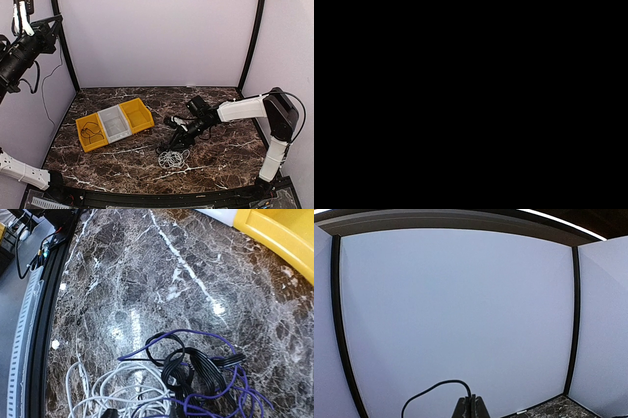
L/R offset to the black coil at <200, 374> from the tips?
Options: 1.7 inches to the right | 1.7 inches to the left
1.7 inches to the right
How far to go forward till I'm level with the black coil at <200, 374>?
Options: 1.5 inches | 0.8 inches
1.5 inches
